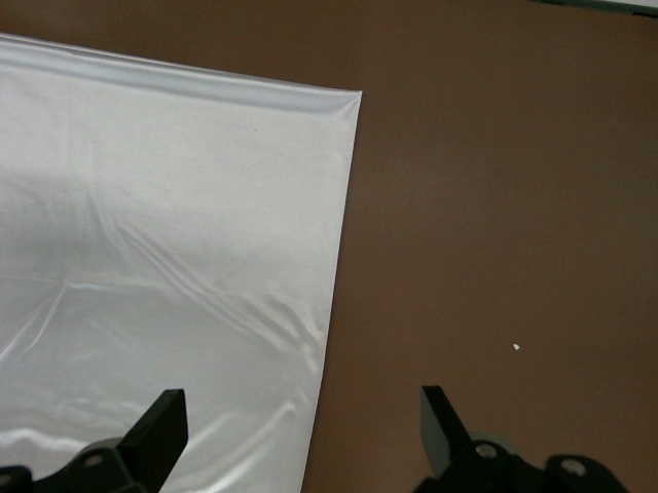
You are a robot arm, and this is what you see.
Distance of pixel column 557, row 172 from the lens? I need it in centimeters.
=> Maybe 48.9 centimeters.
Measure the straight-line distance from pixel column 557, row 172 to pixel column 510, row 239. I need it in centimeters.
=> It's about 10.2 centimeters.
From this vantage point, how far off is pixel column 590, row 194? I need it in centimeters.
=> Roughly 49.3 centimeters.
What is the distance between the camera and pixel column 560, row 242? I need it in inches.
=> 19.5 inches from the camera.
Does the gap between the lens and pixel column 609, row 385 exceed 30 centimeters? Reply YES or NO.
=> YES
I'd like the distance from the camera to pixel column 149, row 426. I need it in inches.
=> That's 4.7 inches.
